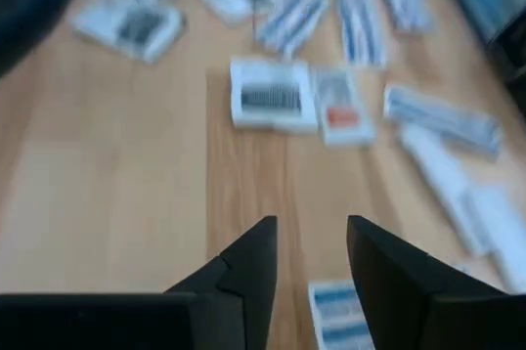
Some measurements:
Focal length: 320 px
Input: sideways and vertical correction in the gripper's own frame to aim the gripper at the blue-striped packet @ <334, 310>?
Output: right by 1.3 centimeters / down by 5.4 centimeters
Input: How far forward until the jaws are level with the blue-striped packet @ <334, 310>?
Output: 2.1 centimeters
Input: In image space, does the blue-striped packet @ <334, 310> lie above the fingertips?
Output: no
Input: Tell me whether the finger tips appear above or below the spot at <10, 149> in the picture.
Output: below
